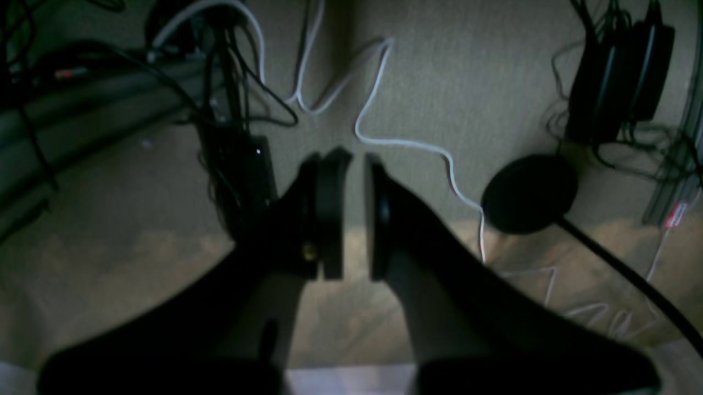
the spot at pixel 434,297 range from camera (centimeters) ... 6.7
